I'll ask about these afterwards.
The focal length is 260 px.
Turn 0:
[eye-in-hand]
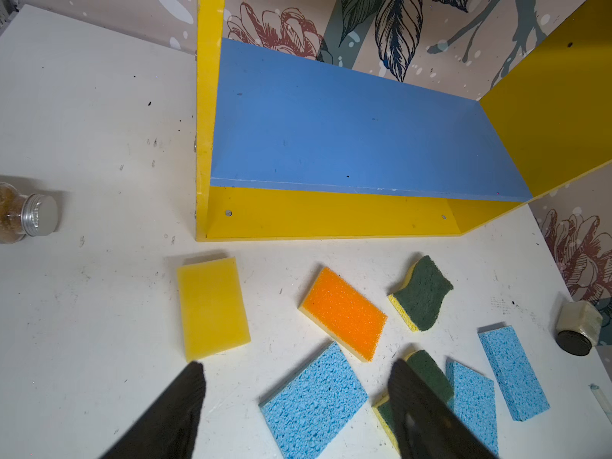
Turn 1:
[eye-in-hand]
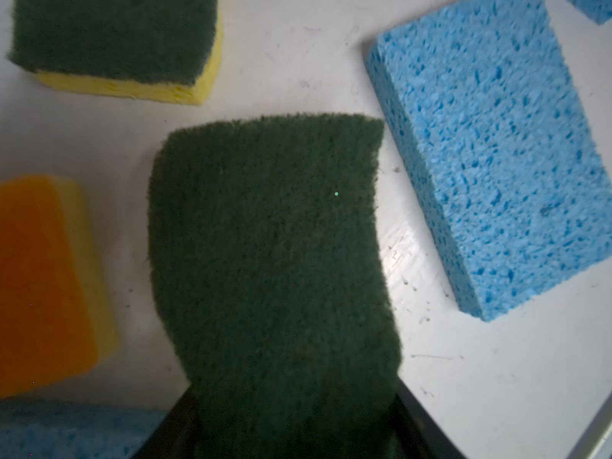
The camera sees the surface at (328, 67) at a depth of 0.117 metres.
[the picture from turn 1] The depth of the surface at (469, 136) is 0.110 metres.
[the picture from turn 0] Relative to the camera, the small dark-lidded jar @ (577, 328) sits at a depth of 0.505 metres.
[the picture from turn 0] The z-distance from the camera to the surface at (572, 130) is 0.383 metres.
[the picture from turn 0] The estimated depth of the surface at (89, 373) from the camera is 0.256 metres.
